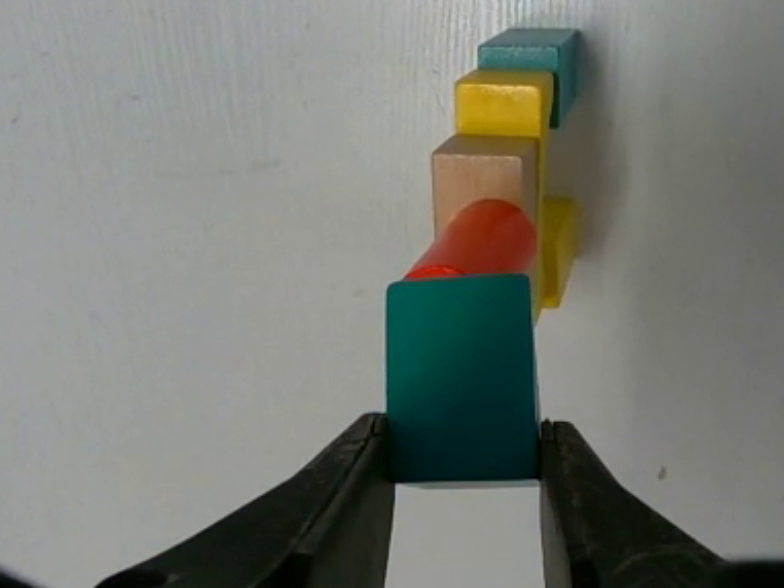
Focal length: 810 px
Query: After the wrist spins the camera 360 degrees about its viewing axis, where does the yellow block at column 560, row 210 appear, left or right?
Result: right
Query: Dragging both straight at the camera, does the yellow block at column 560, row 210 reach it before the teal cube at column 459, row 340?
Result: no
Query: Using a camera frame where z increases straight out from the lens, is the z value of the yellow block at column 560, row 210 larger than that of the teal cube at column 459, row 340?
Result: yes
